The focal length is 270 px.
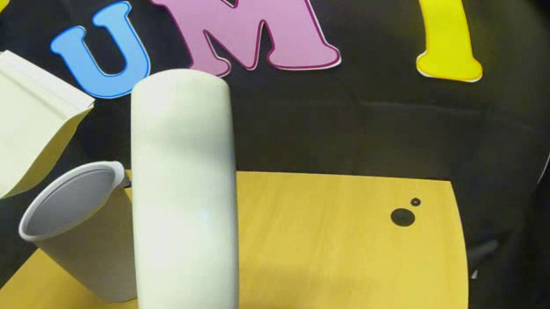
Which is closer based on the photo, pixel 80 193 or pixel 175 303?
pixel 175 303

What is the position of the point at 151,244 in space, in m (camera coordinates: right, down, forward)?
(-0.041, 0.034, 0.078)

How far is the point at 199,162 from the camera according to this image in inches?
3.50

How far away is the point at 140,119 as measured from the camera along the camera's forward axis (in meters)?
0.091

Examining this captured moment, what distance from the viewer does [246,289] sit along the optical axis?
38.0 centimetres

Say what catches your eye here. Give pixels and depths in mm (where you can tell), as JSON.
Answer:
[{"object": "garbage bin", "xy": [82, 228]}, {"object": "tabletop", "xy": [351, 295]}, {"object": "small broom", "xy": [183, 232], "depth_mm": 79}]

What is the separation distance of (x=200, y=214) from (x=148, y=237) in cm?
2.0

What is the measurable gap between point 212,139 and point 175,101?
2.1cm

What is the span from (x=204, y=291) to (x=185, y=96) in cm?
8.0

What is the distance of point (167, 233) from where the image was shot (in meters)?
0.078

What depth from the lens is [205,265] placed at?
0.260 ft

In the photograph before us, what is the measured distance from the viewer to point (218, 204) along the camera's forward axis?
0.089 m

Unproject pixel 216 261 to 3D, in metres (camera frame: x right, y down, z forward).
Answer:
(-0.019, 0.041, 0.082)

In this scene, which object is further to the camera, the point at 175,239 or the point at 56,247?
the point at 56,247

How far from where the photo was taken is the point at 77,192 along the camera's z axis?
362 mm

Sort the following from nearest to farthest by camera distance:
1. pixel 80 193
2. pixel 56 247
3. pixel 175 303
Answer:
pixel 175 303 → pixel 56 247 → pixel 80 193

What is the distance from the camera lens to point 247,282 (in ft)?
1.283
